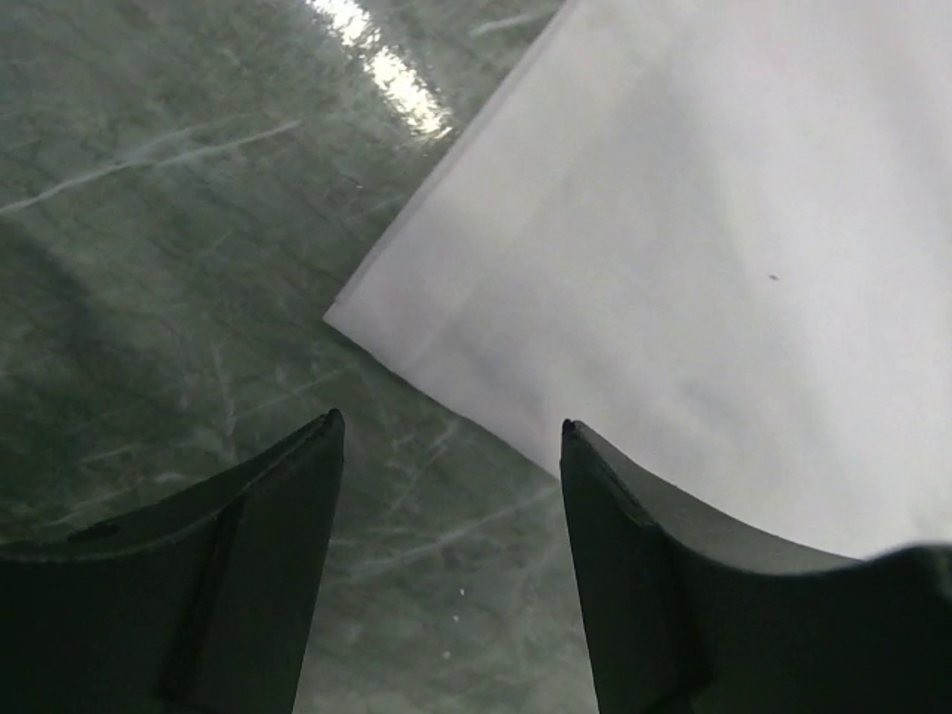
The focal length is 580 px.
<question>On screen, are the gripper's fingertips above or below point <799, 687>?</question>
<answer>above</answer>
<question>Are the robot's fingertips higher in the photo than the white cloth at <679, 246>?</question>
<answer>no</answer>
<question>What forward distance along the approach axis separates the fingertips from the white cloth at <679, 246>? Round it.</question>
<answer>approx. 5 cm</answer>
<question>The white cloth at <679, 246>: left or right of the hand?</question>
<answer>right</answer>
